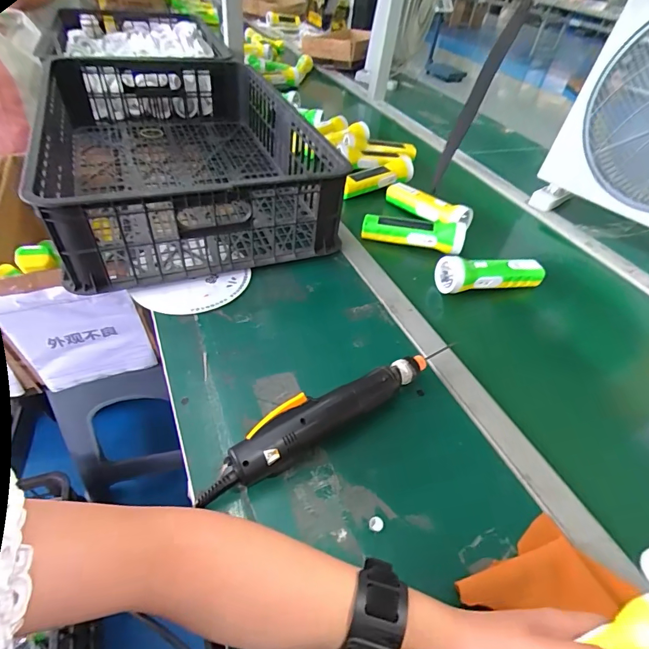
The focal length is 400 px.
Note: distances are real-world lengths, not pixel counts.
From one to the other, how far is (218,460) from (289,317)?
0.701 ft

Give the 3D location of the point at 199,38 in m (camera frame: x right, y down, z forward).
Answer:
(-0.316, -0.724, 1.020)

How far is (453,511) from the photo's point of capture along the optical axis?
38.0 cm

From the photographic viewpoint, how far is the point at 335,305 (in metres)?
0.57

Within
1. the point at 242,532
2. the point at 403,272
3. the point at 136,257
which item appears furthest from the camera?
the point at 403,272

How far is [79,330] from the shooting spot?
0.64 m

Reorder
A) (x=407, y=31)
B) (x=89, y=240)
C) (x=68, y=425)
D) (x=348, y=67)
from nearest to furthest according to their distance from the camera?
1. (x=89, y=240)
2. (x=68, y=425)
3. (x=407, y=31)
4. (x=348, y=67)

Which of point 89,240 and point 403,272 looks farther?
point 403,272

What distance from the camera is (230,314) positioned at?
1.758 ft

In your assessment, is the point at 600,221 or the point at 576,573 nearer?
the point at 576,573

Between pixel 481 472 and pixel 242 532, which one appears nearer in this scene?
pixel 242 532

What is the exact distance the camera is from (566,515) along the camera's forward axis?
1.264 feet

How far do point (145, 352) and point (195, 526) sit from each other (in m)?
0.50

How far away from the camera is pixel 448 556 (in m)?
0.35

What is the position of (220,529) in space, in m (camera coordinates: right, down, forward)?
(-0.077, 0.151, 0.297)

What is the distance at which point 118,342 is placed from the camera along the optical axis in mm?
686

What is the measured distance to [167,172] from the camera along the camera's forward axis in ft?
2.52

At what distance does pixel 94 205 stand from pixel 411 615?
0.48 meters

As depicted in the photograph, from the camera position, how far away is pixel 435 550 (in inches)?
13.90

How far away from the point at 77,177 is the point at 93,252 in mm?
316

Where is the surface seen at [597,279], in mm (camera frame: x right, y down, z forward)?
(595, -99, 877)

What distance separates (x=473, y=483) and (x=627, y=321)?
700 millimetres

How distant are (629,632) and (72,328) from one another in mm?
718
